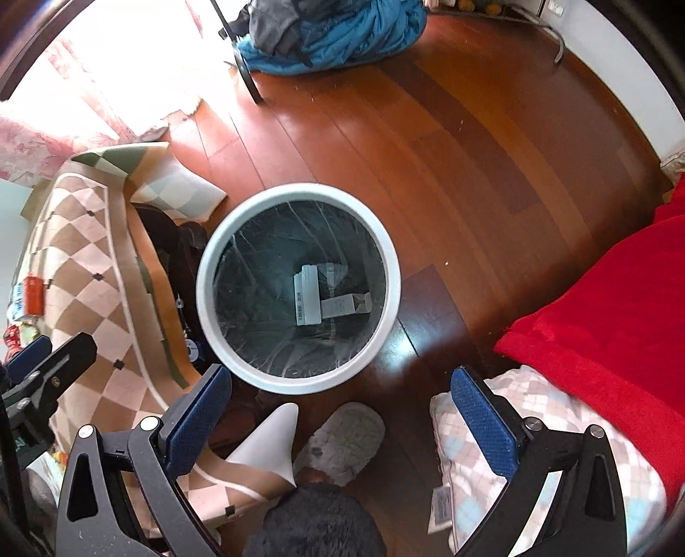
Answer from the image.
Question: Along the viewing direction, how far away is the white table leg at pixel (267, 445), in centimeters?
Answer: 35.8 centimeters

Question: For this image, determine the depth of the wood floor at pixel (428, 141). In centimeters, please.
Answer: 56.1 centimeters

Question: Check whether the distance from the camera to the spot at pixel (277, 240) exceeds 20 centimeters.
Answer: Yes

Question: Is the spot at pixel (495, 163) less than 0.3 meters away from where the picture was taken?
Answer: No

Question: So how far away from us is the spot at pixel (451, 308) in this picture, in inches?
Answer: 20.3 inches

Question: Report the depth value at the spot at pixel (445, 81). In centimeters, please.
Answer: 57.3 centimeters

